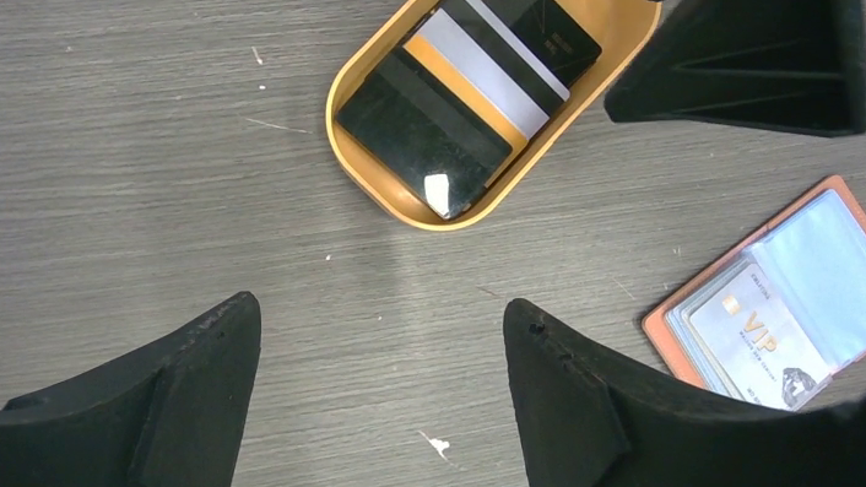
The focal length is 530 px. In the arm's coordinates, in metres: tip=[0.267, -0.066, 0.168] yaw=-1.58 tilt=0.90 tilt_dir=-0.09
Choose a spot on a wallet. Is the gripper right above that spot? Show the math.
Wallet: at (784, 312)
Spot straight below the gripper: (356, 279)
Gap right in the image ≈ 0.254 m
Gap up in the image ≈ -0.021 m
Image right, in the arm's axes = (cos(yaw), sin(yaw)) = (cos(-1.58), sin(-1.58)) = (-0.009, -1.000)
Image up, in the arm's axes = (-sin(yaw), cos(yaw)) = (1.000, -0.009)
Move = gap right × image right + gap up × image up = 0.254 × (-0.009, -1.000) + (-0.021) × (1.000, -0.009) = (-0.023, -0.254) m
Goal = tip + move = (0.267, -0.066) + (-0.023, -0.254) = (0.244, -0.320) m
Distance to move = √((-0.023)² + (-0.254)²) = 0.255 m
Lined up (within 0.02 m)? 0.255 ≥ 0.02, so no
